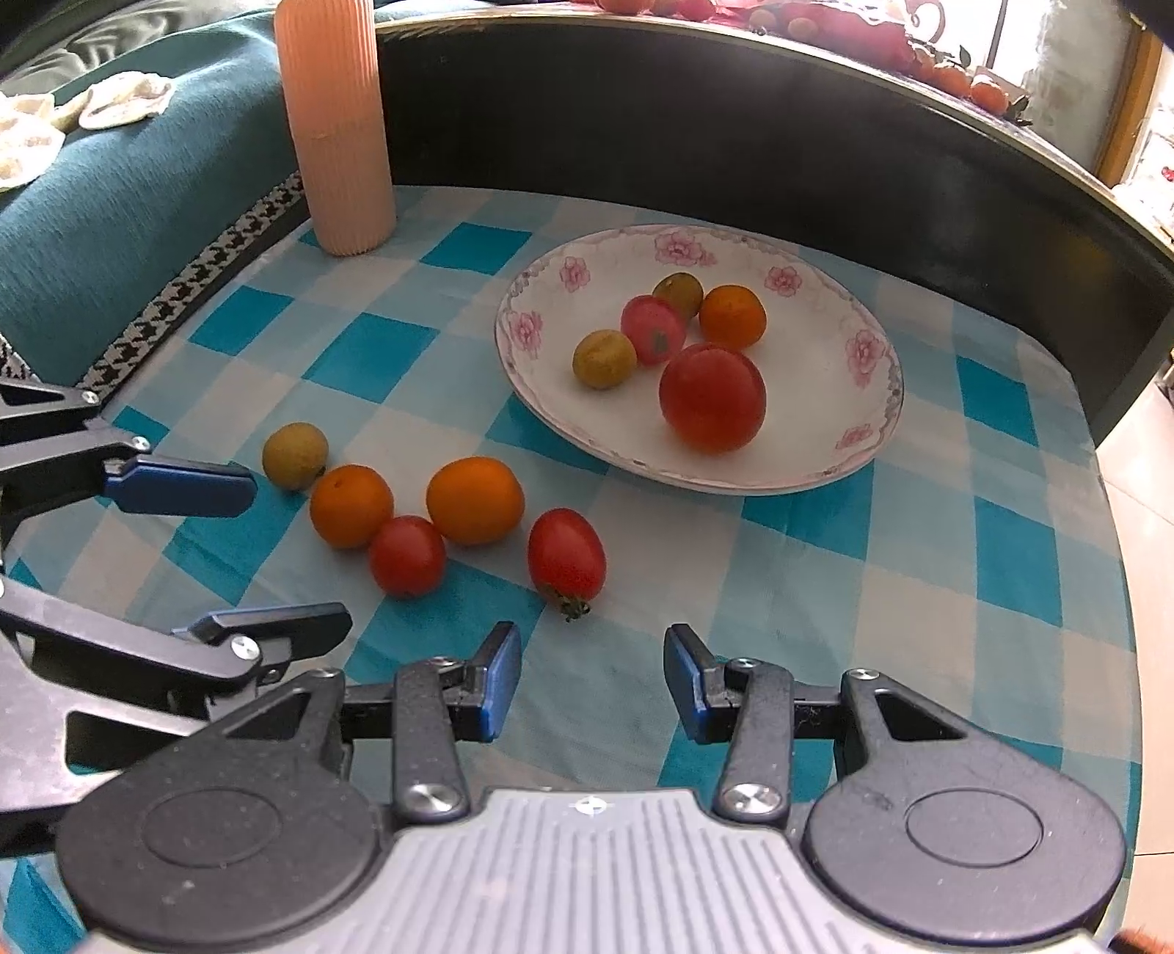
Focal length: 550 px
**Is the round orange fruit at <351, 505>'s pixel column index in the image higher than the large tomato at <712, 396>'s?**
No

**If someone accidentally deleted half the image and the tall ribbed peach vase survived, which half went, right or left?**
Right

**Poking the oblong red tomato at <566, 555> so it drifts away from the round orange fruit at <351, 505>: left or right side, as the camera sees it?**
Left

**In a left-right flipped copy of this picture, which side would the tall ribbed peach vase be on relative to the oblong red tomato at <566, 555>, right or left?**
Right

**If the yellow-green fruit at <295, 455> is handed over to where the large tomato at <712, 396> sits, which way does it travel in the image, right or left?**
Right

